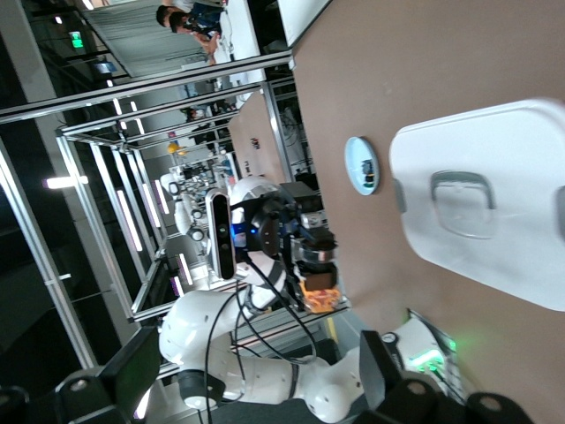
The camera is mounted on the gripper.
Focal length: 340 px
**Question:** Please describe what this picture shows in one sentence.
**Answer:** A sideways view from a robot's wrist shows a brown tabletop with a white lid-like object and a small round dish on it, next to a white robot arm, with metal framing and people in the background.

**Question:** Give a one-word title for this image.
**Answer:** Robotics

**Question:** How far is the spot near (368, 173) from where the picture was taken? Measure in cm. Reply in plain English.
**Answer:** Looking through the camera, the spot near (368, 173) is about 101.7 cm away.

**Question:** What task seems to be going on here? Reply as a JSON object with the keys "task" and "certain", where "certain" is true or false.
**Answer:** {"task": "tabletop manipulation, though the exact goal is not clear", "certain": false}

